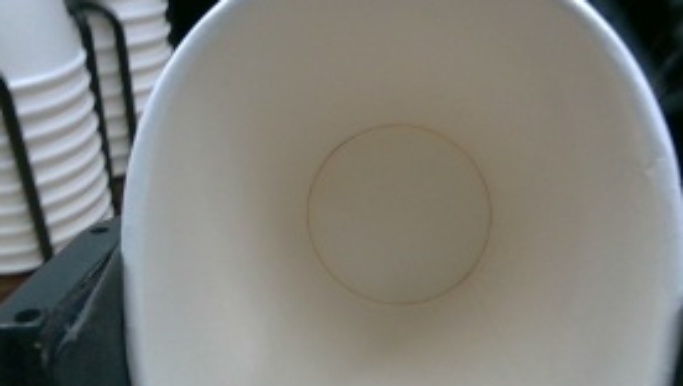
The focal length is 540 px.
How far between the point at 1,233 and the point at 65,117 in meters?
0.066

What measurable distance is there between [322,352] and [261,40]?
6.3 centimetres

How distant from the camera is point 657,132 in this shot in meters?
0.067

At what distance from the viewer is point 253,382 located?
0.093m

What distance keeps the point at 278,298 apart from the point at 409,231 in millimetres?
38

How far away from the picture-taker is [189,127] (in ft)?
0.267

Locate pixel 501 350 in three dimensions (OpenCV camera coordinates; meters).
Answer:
(0.028, 0.028, 0.096)

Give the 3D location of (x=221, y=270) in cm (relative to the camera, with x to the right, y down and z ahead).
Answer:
(-2.2, 1.4, 9.6)

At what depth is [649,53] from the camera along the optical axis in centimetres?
14.9

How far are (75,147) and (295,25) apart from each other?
0.226 metres

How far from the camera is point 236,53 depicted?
0.081 metres

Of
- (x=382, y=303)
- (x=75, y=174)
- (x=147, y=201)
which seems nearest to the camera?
(x=147, y=201)

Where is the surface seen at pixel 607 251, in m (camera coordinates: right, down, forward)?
(0.039, 0.008, 0.079)

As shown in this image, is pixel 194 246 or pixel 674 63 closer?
pixel 194 246

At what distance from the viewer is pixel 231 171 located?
9.4 centimetres

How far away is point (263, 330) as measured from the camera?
0.333 feet

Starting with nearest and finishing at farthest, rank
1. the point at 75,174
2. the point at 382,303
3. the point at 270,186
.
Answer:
1. the point at 270,186
2. the point at 382,303
3. the point at 75,174

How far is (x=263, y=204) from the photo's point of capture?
0.110m

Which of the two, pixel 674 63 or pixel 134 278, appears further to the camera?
pixel 674 63

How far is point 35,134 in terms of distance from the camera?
24.4cm

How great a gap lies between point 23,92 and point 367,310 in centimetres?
19.5

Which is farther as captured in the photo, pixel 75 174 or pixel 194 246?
pixel 75 174
